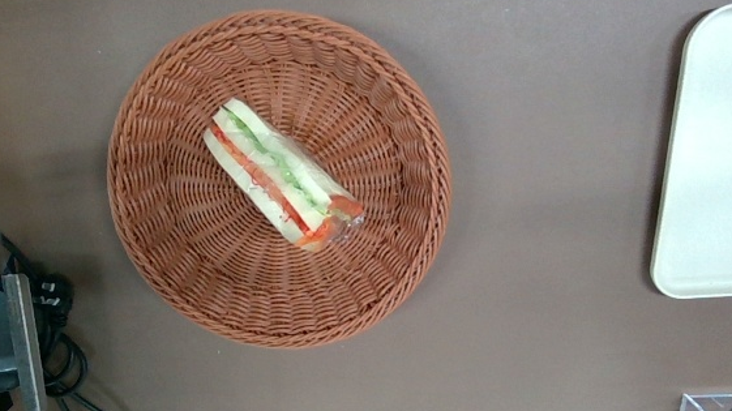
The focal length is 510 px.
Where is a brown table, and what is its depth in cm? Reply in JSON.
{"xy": [531, 88], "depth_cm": 44.6}
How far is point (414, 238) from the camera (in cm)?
45.4
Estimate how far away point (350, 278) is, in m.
0.493
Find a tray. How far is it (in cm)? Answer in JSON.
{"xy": [701, 166], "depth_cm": 45.8}
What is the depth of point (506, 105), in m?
0.452
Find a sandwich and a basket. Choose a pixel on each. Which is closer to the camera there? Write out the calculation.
Sandwich: at (281, 172), depth ~ 37.9 cm
Basket: at (166, 244), depth ~ 47.5 cm
Depths: 37.9 < 47.5
Closer to the camera: sandwich
